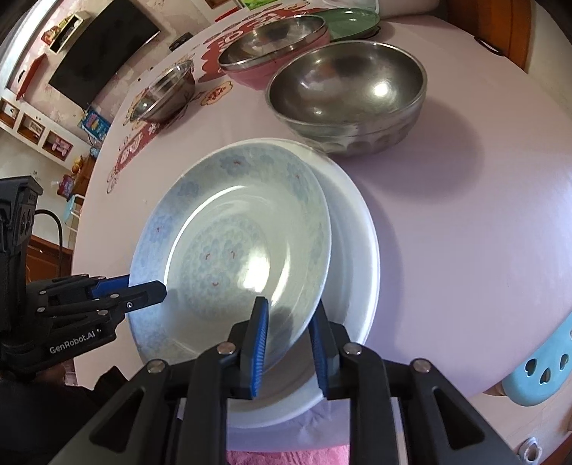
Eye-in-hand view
The camera's distance to the point at (211, 200) is greater than its distance to the point at (317, 251) by 7 centimeters.
Comparing the point at (276, 235) with the point at (357, 267), the nearer to the camera is the point at (357, 267).
In this image, the depth of the point at (335, 271) is roughly 13 centimeters.
Between the point at (318, 143) and the point at (409, 318), the lens is nearest to the point at (409, 318).
The point at (357, 267) and the point at (276, 235) sit about 6 centimeters from each other.
Going straight from the point at (211, 200) to the point at (317, 251) covers 11 centimeters.
The distance from the point at (318, 143) to the point at (335, 271) is 8 centimeters.
